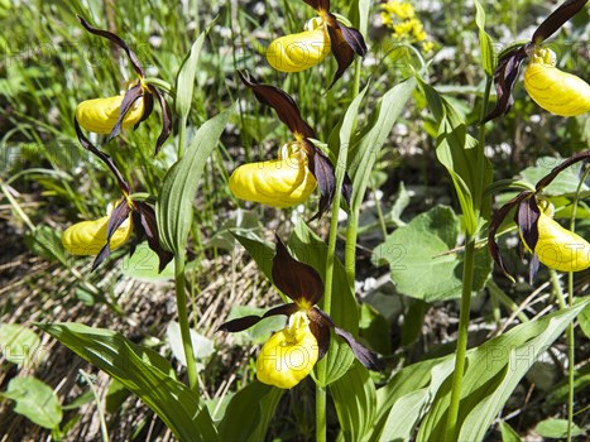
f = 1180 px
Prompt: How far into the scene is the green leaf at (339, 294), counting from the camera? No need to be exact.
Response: Seen from the camera, the green leaf at (339, 294) lies at a depth of 57 centimeters.

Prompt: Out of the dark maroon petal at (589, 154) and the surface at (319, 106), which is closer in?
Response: Between the dark maroon petal at (589, 154) and the surface at (319, 106), the one that comes first in depth is the dark maroon petal at (589, 154).

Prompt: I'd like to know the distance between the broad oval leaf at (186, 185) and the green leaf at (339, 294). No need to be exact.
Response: Measured in 3D, the distance from the broad oval leaf at (186, 185) to the green leaf at (339, 294) is 10 centimeters.

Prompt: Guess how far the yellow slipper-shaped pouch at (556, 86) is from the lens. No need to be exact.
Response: The yellow slipper-shaped pouch at (556, 86) lies at roughly 49 centimeters from the camera.

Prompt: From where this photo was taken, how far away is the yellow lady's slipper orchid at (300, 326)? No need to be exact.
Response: In this image, the depth of the yellow lady's slipper orchid at (300, 326) is roughly 52 centimeters.

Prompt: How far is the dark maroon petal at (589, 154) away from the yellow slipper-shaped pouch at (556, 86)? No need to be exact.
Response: The segment joining the dark maroon petal at (589, 154) and the yellow slipper-shaped pouch at (556, 86) has a length of 3 centimeters.

